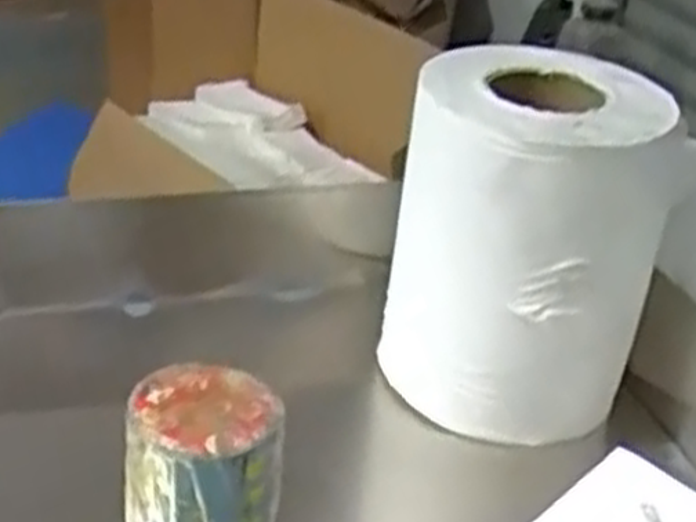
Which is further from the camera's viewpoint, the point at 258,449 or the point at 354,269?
the point at 354,269

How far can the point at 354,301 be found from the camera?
94.8 centimetres

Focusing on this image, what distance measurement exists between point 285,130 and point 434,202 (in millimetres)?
1638

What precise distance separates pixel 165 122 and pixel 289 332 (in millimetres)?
1461

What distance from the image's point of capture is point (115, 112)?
7.408 ft

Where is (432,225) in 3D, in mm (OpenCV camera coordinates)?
(59, -25, 755)

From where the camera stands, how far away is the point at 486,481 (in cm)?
78.5

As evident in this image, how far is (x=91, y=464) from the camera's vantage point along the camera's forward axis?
36.86 inches

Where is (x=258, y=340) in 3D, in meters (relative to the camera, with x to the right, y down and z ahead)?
(-0.078, 0.069, 0.940)

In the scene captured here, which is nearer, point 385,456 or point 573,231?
point 573,231

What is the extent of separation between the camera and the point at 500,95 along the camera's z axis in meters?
0.713

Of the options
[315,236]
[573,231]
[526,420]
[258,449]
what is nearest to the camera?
[258,449]

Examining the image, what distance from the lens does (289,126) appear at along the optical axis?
7.695ft

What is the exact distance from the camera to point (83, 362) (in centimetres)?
88.3

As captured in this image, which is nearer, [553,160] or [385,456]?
[553,160]

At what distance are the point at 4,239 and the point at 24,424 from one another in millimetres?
190

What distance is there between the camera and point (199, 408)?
2.012 ft

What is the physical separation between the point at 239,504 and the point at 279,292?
318 millimetres

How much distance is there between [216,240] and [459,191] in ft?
0.737

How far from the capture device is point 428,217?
758 mm

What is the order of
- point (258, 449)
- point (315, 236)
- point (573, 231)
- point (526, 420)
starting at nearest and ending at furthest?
point (258, 449) → point (573, 231) → point (526, 420) → point (315, 236)

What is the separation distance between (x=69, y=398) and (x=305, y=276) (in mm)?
223

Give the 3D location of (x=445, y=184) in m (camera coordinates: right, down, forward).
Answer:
(0.064, -0.051, 0.721)
